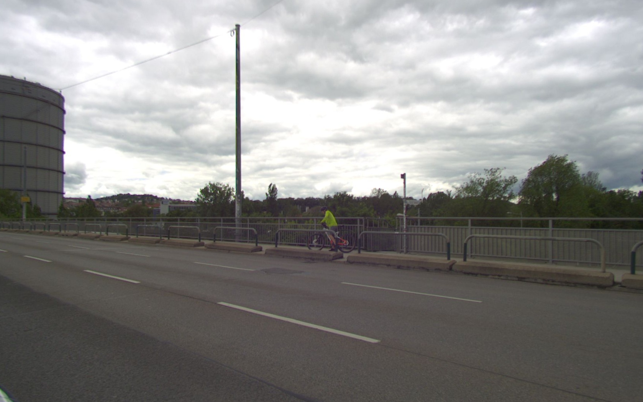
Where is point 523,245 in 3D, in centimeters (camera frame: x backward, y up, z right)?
(-1185, -132, 611)

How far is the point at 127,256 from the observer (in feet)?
46.4

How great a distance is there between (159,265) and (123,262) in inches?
59.1

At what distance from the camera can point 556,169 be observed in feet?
185

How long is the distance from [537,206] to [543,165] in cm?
587

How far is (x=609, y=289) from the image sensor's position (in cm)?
802

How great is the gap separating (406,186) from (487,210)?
153 ft

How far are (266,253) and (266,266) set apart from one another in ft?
12.0

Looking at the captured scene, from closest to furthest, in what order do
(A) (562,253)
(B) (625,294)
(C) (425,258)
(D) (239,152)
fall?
(B) (625,294)
(A) (562,253)
(C) (425,258)
(D) (239,152)

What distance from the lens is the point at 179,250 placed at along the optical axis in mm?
17424

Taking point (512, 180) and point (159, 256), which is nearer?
point (159, 256)

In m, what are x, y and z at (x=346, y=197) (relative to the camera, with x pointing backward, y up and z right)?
(-31.06, 0.24, 1.96)

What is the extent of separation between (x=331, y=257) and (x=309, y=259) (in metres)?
0.99

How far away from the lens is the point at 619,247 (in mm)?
10419

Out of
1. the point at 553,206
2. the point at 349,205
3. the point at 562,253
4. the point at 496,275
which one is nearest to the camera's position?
the point at 496,275

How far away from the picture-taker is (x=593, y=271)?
396 inches

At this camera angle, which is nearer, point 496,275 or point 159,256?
point 496,275

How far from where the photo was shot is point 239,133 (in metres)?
21.2

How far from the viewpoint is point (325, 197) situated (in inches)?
1213

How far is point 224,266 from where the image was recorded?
37.9 feet

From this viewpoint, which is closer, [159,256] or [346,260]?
[346,260]

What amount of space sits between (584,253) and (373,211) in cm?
2365

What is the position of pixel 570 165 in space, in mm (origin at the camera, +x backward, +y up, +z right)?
(-55654, 4799, 35092)
